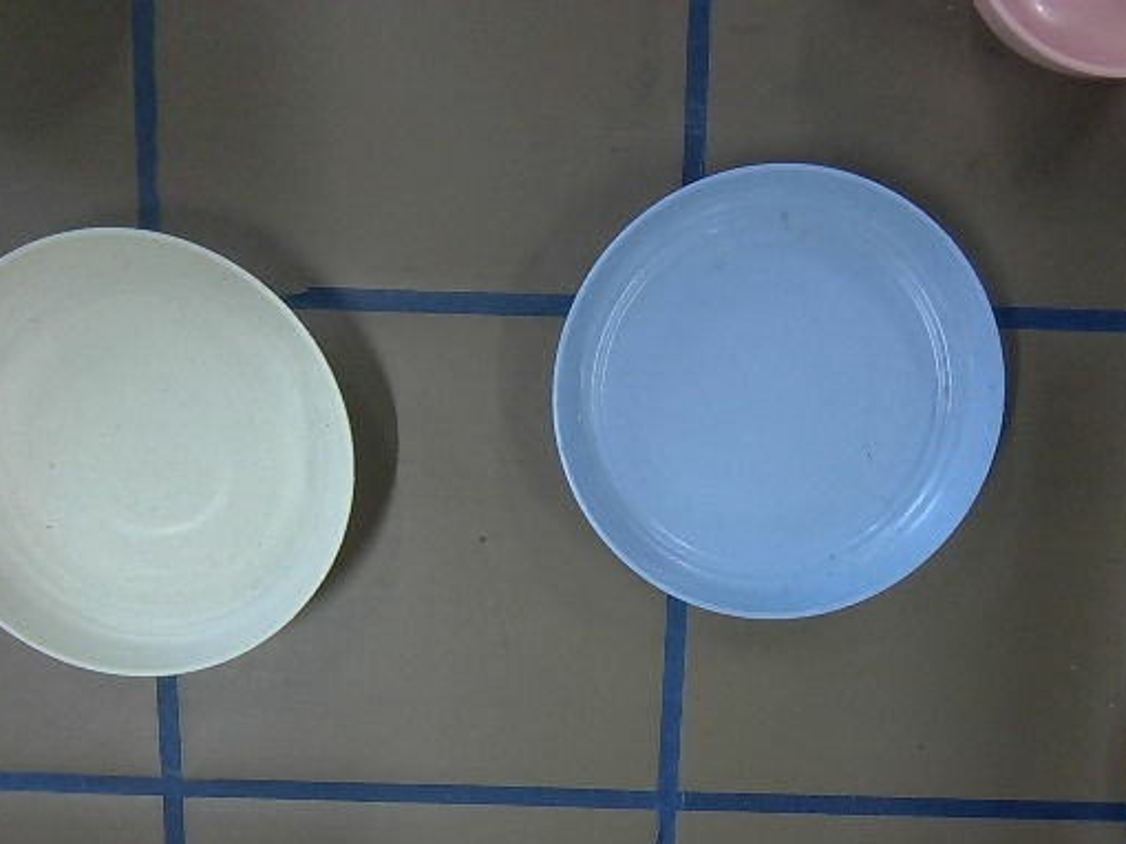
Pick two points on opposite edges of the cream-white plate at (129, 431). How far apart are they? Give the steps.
Real size ≈ 20.1 cm
Edge pixels: (129, 230), (129, 672)
Size in pixels = 672 − 230 = 442 px
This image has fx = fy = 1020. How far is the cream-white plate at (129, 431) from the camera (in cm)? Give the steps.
Distance from the camera = focal length × real size / size in pixels = 1020 × 20.1 / 442 = 46.4 cm
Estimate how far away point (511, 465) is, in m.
0.487
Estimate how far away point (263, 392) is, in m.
0.471
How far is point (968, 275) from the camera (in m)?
0.451
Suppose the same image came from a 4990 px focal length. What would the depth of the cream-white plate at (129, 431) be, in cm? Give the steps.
Distance from the camera = focal length × real size / size in pixels = 4990 × 20.1 / 442 = 226.9 cm
